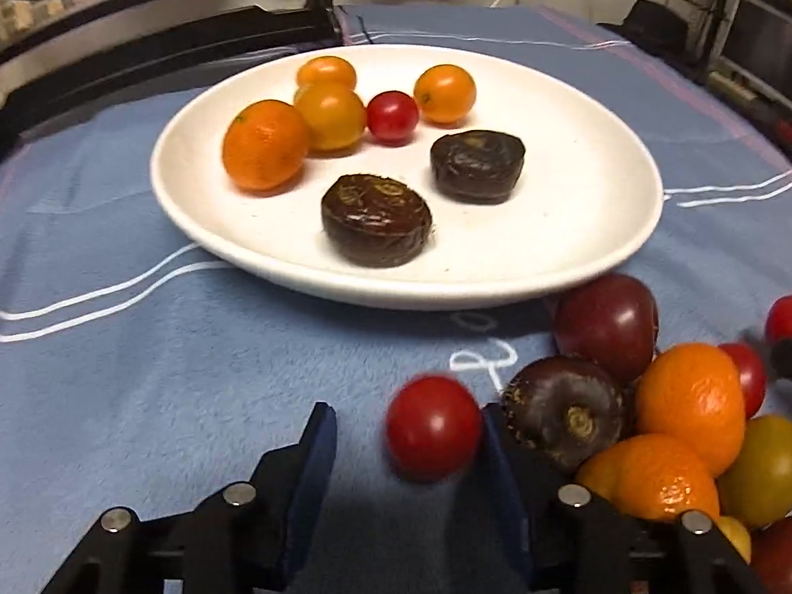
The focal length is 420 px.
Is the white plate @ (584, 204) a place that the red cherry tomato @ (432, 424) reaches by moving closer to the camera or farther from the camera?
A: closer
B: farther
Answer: B
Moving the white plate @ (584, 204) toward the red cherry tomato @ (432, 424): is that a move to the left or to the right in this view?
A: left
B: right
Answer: A
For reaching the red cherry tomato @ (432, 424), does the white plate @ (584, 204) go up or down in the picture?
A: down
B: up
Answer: A
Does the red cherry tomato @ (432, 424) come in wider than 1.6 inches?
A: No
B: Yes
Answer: A
